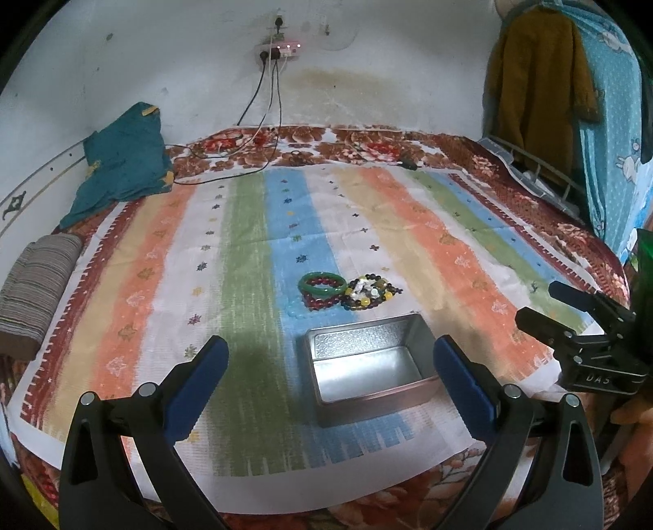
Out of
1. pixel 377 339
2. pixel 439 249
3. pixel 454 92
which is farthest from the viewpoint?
pixel 454 92

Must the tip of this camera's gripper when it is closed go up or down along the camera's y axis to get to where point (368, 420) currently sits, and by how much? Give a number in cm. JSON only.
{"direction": "down", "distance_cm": 13.7}

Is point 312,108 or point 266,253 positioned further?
point 312,108

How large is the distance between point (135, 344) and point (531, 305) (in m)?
0.722

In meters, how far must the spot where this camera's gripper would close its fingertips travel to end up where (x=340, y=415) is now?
0.150

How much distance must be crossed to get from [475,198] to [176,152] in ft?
3.943

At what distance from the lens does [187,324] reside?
0.324 meters

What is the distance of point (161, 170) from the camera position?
2.294 ft

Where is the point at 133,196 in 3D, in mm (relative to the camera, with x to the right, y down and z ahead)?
(-661, -242, 619)

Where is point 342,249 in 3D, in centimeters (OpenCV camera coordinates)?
(2.1, -3.9, 48.7)

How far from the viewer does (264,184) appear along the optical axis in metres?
0.692

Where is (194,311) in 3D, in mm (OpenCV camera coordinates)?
(-213, 66, 344)

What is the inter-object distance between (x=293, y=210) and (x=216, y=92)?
0.767 meters

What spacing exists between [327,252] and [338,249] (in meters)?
0.025

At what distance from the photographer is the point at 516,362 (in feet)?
0.980

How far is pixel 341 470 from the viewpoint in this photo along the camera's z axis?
0.636 feet

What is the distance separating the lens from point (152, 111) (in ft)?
2.370

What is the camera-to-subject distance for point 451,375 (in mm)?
91

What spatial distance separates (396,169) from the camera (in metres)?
0.867

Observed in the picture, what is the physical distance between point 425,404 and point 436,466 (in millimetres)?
83

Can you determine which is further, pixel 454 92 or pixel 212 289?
pixel 454 92

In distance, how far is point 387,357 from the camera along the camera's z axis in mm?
314

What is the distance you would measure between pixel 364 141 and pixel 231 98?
621mm

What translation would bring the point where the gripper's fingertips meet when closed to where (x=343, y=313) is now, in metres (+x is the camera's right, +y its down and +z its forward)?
(0.019, 0.033, 0.245)

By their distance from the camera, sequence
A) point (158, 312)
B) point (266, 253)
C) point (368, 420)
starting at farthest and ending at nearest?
point (266, 253) > point (158, 312) > point (368, 420)

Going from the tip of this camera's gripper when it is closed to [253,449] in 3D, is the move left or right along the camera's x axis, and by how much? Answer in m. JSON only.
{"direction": "left", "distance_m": 0.082}

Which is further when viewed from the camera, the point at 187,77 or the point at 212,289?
the point at 187,77
